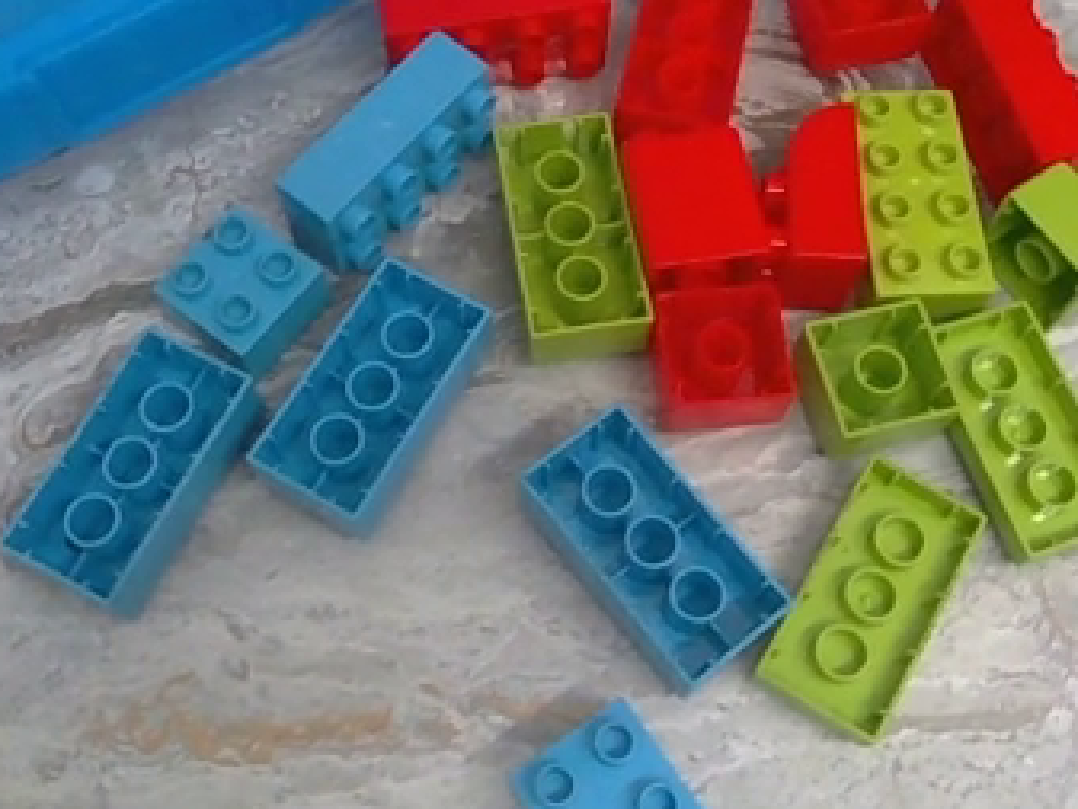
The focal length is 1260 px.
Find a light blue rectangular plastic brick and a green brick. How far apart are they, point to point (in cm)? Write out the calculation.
Light blue rectangular plastic brick: pixel (340, 449), depth ≈ 31.3 cm
Green brick: pixel (846, 650), depth ≈ 29.9 cm
Offset in the image plane ≈ 13.1 cm
Depth offset = 31.3 − 29.9 = 1.4 cm
Total distance = √(offset in the image plane² + depth offset²) = √(13.1² + 1.4²) = 13.2 cm
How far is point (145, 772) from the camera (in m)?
0.293
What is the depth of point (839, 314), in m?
0.316
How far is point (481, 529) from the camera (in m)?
0.318
